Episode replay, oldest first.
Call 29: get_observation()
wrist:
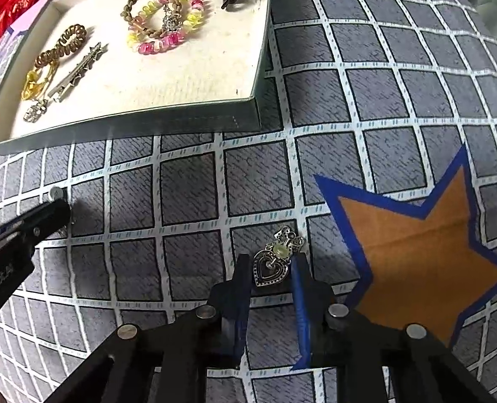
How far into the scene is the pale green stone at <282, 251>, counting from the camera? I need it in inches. 4.2
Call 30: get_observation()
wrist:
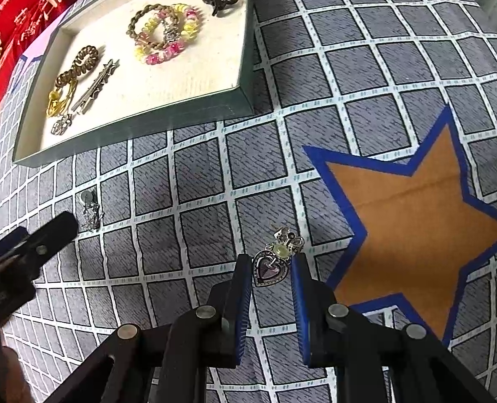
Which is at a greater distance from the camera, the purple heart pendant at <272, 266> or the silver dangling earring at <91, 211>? silver dangling earring
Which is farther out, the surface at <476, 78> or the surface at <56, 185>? surface at <56, 185>
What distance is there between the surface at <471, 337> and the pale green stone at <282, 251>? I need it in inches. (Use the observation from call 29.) 4.6
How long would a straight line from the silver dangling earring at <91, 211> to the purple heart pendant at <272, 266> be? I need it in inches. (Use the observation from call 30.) 6.5
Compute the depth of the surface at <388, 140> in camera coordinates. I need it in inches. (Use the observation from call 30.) 5.3
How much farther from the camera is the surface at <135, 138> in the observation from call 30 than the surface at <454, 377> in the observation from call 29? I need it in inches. 5.8
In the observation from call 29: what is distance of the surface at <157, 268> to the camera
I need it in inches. 4.5
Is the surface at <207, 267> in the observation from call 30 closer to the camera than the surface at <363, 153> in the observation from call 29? no
